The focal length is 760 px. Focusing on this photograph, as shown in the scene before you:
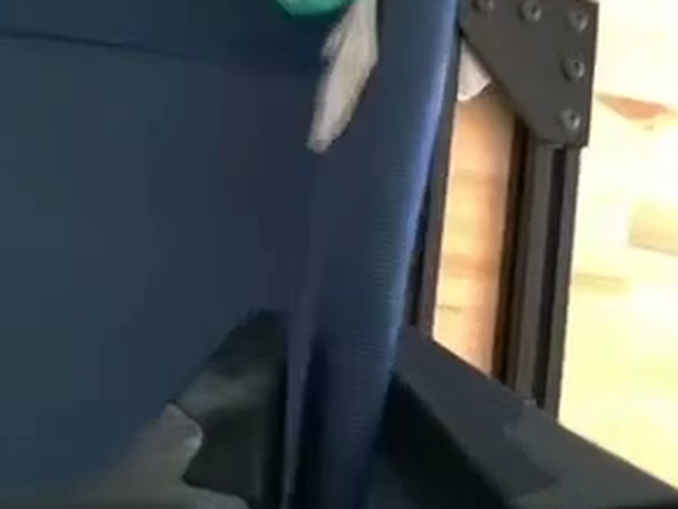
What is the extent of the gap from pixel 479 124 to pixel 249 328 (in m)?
0.242

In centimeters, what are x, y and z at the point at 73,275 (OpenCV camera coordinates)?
(-9.2, 0.7, 25.2)

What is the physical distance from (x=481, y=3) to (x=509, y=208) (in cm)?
8.5

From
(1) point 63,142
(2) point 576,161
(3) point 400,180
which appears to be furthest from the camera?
(2) point 576,161

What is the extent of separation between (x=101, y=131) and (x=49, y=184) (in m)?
0.026

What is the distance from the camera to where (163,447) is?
0.064m

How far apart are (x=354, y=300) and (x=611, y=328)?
0.949 feet

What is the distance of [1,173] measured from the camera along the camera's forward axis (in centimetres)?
25.4

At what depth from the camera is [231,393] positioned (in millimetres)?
75

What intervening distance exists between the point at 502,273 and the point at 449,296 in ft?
0.086

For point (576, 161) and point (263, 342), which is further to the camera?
point (576, 161)

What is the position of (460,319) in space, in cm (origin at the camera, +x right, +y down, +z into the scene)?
(4.8, 2.6, 31.2)

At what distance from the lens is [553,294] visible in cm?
32.0

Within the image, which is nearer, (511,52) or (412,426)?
(412,426)

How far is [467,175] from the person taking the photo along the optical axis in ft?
1.037

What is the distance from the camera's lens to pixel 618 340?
13.53 inches

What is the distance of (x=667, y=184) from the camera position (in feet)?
1.163

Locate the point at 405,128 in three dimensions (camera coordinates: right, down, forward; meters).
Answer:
(0.007, -0.013, 0.081)

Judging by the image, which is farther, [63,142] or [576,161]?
[576,161]

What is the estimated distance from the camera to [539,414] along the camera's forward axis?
2.96 inches

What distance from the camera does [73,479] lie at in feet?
0.801

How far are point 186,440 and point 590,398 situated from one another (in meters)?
0.300

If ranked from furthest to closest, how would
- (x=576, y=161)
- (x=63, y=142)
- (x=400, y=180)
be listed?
(x=576, y=161)
(x=63, y=142)
(x=400, y=180)
